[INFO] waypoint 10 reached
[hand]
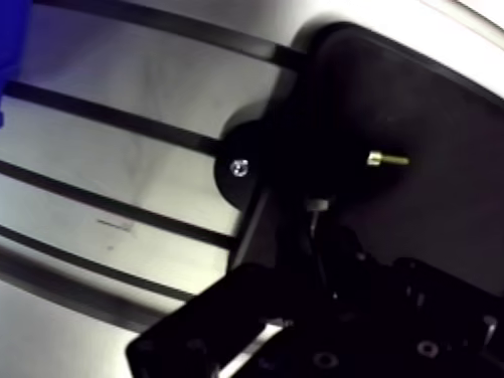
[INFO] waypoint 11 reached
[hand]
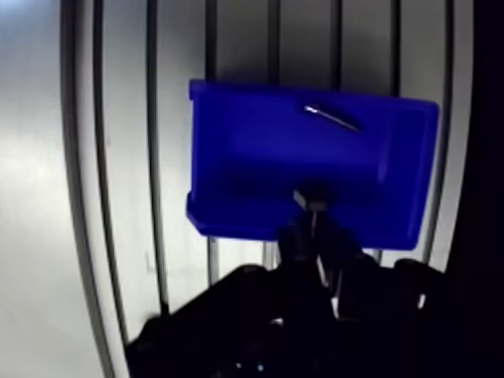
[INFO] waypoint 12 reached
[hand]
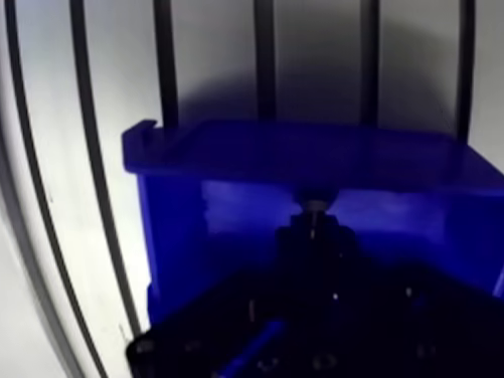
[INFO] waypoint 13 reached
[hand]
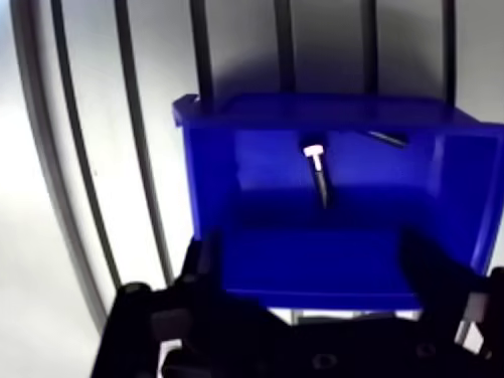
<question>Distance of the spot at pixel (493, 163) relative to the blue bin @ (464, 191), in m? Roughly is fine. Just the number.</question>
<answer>0.04</answer>
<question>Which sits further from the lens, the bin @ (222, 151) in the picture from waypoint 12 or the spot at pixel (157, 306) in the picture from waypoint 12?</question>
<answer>spot at pixel (157, 306) in the picture from waypoint 12</answer>
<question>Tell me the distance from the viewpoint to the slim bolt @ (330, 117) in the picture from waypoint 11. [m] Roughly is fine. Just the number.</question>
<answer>0.29</answer>
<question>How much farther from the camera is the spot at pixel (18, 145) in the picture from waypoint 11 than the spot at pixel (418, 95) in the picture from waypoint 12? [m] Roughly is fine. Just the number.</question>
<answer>0.14</answer>
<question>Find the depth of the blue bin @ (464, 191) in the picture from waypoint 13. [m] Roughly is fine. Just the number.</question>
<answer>0.19</answer>
